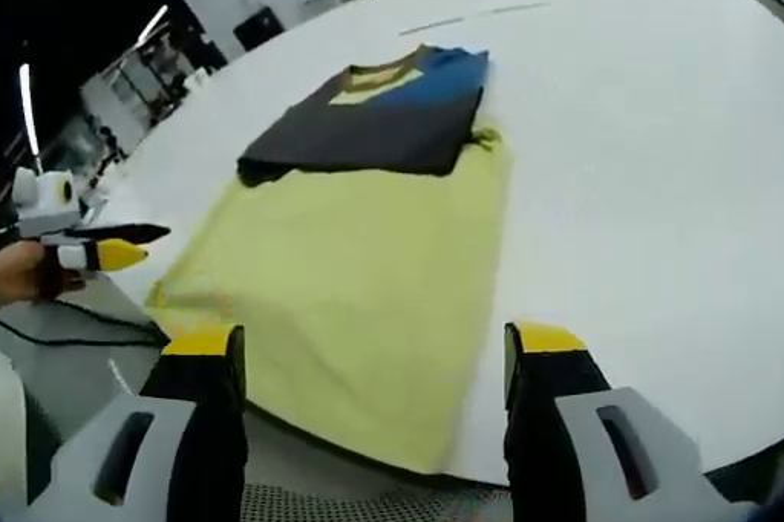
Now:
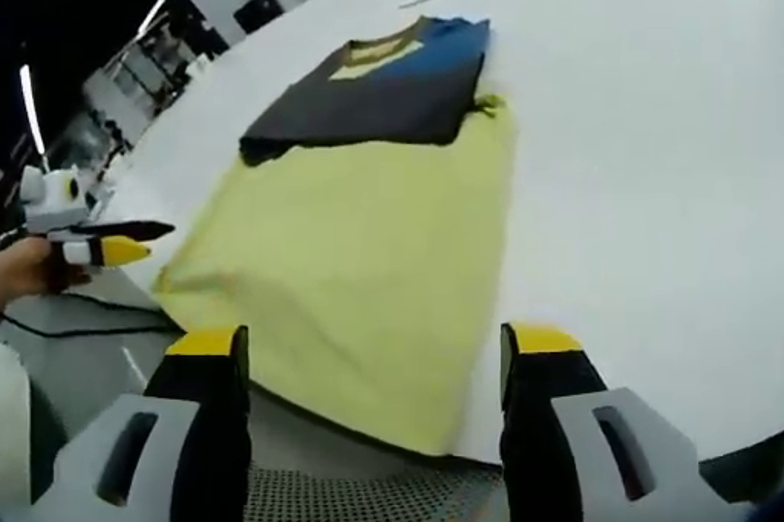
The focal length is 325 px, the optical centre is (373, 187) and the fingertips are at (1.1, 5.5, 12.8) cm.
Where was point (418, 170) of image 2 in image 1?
[415, 200]
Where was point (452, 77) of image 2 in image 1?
[451, 108]
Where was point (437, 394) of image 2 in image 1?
[431, 415]
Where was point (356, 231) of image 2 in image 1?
[353, 258]
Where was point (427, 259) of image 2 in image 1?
[423, 286]
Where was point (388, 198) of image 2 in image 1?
[385, 226]
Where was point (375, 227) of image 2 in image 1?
[372, 254]
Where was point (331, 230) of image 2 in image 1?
[328, 255]
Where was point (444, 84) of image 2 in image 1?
[443, 115]
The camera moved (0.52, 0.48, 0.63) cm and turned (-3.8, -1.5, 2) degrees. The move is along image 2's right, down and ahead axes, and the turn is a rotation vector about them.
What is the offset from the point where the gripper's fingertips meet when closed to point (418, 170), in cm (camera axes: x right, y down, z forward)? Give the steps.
Match in image 1: (415, 200)
Lens distortion: small
Without the rotation = (415, 200) rotated by (3.8, 1.5, -2) degrees = (424, 177)
Parallax in y = 177 - 170 = 7 px, too small to triangulate
Depth by eye: about 23.2 cm
Right of the camera = (x - centre x) * depth / focal length = (418 - 373) * 23.2 / 325 = 3.2 cm
Down from the camera = (y - centre y) * depth / focal length = (170 - 187) * 23.2 / 325 = -1.2 cm
Offset = (right, down, depth) - fingertips = (3.2, -1.2, 23.2) - (1.1, 5.5, 12.8) = (2.1, -6.7, 10.4) cm
Would closing now pinch that exact spot? no
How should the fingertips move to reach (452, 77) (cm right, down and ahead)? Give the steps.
Match in image 1: (451, 108)
Lens distortion: small
Without the rotation = (451, 108) rotated by (3.8, 1.5, -2) degrees = (458, 81)
Parallax in x = 458 - 452 = 6 px, too small to triangulate
Depth by eye: about 26.7 cm
Right of the camera: about 6.9 cm
Down from the camera: about -9.7 cm
Offset = (right, down, depth) - fingertips = (6.9, -9.7, 26.7) - (1.1, 5.5, 12.8) = (5.8, -15.2, 13.9) cm
Would closing now pinch that exact spot? no
